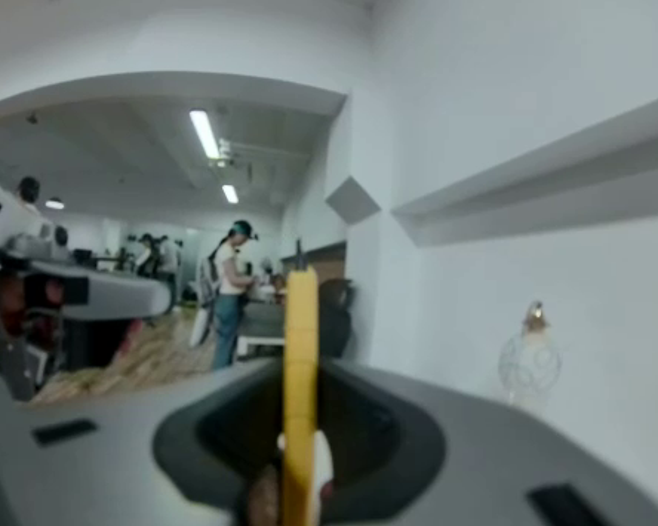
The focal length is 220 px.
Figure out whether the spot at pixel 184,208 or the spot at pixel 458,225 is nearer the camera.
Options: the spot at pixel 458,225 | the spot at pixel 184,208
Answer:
the spot at pixel 458,225
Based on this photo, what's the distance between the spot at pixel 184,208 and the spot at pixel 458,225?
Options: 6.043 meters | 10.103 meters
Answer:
6.043 meters
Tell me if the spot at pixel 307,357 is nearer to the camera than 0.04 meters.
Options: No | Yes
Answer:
No
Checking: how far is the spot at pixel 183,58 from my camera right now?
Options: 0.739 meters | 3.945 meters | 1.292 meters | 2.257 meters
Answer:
0.739 meters
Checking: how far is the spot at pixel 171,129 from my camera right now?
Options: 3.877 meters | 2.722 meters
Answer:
2.722 meters
